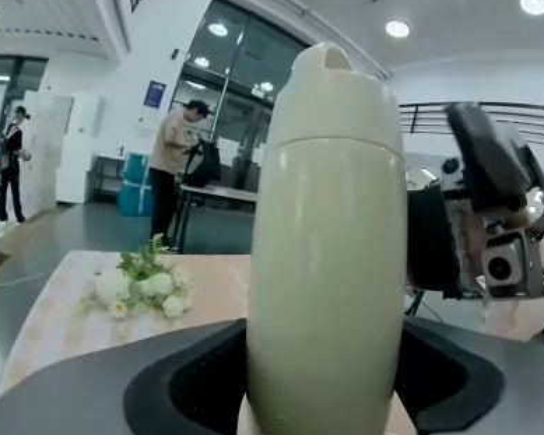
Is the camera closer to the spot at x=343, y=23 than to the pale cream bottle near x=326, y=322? no
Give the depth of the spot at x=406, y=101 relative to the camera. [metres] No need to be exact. approximately 4.21 metres
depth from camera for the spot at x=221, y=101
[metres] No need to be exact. approximately 4.16 metres
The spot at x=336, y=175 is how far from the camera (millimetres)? approximately 56 millimetres
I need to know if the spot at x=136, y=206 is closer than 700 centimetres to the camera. yes
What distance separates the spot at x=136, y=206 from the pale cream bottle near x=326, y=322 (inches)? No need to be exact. approximately 145 inches
